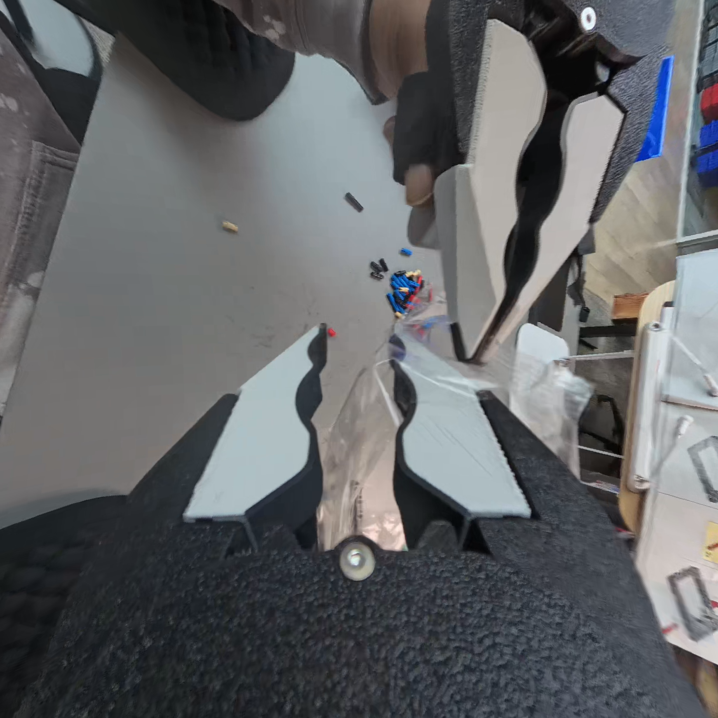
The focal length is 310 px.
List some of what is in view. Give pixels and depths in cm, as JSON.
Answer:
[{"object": "tan pin", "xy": [229, 226], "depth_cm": 27.6}, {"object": "black pin", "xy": [353, 201], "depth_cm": 34.4}, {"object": "grey bench", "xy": [169, 269], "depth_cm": 25.6}]

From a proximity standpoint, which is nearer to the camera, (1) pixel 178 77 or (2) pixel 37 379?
(2) pixel 37 379

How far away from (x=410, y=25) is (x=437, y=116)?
74mm

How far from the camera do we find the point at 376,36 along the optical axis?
149mm

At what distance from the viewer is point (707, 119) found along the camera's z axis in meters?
3.51

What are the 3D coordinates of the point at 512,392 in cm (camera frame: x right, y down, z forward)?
(24.7, 5.5, 50.4)

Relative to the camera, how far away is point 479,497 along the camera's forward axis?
0.07 m

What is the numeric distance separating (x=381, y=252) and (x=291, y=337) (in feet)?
0.49

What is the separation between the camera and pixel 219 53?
0.841 feet

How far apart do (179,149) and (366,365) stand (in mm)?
258

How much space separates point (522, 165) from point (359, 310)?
0.794ft

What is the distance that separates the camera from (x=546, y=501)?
0.07m

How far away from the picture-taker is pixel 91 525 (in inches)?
8.55

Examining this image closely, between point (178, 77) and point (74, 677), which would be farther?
point (178, 77)

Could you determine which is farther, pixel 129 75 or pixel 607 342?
pixel 607 342

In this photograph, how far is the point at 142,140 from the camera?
0.24m

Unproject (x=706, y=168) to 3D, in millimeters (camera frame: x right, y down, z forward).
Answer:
(3701, -2024, 3331)

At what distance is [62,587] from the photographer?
0.686 ft
